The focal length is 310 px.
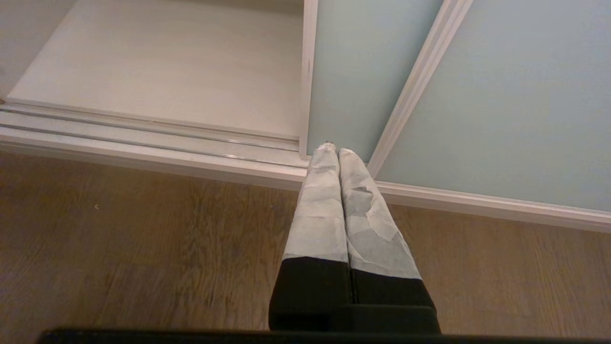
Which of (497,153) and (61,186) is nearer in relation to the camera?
(497,153)

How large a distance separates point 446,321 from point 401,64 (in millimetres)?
536

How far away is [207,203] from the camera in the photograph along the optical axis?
0.73m

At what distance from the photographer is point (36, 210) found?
0.70 metres

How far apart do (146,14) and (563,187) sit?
1123mm

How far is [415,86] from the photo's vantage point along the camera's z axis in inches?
16.41

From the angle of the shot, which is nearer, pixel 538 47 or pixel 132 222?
pixel 538 47

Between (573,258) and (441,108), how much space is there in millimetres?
585

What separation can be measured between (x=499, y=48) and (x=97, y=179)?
846mm

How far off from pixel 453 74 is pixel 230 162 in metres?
0.49

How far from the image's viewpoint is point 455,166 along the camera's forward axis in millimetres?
591

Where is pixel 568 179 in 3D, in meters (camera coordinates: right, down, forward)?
(0.504, 0.012, 0.586)

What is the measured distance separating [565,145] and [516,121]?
120mm

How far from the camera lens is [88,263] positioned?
2.158 feet

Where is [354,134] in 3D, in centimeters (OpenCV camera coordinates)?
(9.3, -7.5, 60.3)

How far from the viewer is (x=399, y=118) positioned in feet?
1.58

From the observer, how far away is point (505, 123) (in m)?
0.47

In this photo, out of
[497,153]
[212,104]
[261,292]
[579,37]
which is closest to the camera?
[579,37]

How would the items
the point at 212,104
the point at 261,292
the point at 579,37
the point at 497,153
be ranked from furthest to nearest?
the point at 212,104 > the point at 261,292 > the point at 497,153 > the point at 579,37

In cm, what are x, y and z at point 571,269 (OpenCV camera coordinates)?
(61.4, 22.4, 70.6)

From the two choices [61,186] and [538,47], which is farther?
[61,186]

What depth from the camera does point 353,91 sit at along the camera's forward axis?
19.59 inches

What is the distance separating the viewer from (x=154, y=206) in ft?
2.36
